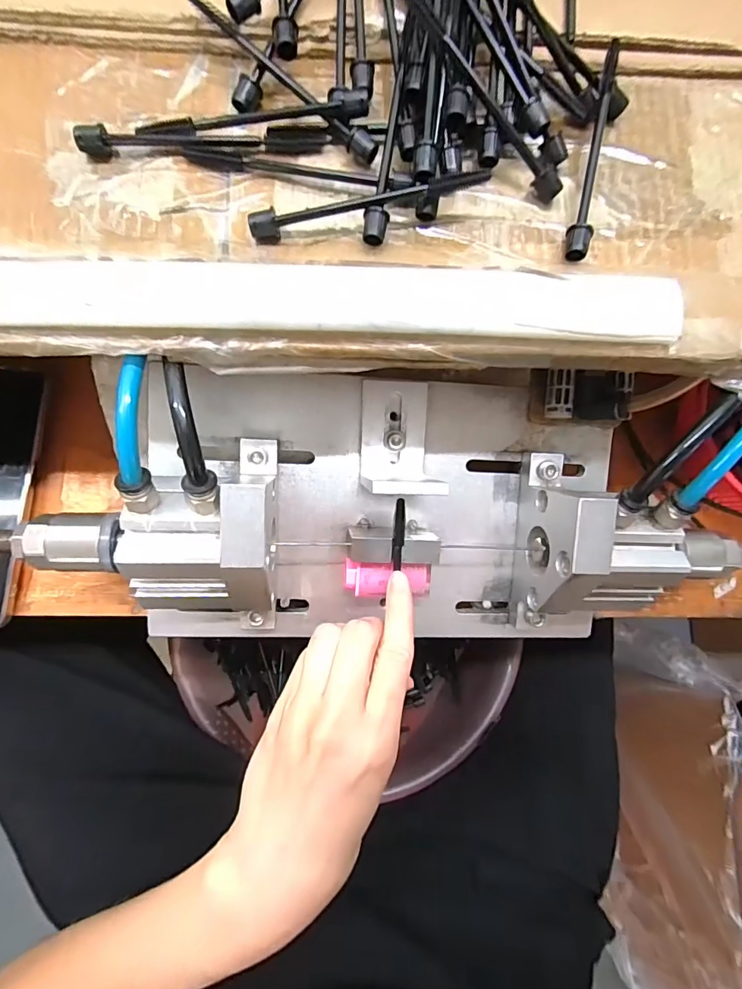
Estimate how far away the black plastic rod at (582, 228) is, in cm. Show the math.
Edges: (618, 41), (569, 262)
Real span ≈ 10.0 cm
Span in pixels = √((618 - 569)² + (262 - 41)²) = 226 px
Focal length ≈ 470 px
Distance from the camera = focal length × real span / span in pixels = 470 × 10.0 / 226 = 20.8 cm
